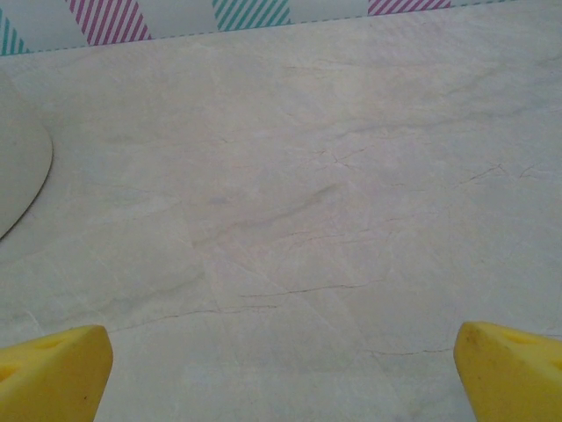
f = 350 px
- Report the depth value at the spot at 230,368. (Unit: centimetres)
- 15.5 centimetres
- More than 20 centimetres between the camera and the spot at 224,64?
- yes
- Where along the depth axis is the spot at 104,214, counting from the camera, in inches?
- 9.0 inches
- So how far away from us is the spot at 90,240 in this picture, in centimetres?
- 21.6 centimetres
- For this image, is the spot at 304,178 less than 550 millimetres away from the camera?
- yes
